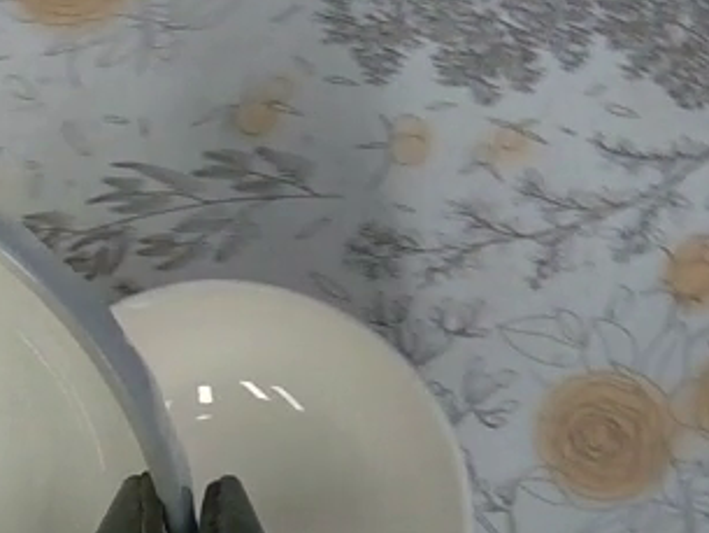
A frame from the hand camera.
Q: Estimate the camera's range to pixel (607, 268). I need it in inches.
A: 12
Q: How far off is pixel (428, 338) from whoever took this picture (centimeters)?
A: 31
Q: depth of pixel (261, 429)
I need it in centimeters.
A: 25
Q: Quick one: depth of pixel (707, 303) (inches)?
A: 12
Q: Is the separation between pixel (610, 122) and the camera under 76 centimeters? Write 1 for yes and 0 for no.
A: 1
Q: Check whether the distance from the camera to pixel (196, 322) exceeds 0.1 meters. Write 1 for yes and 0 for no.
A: 1
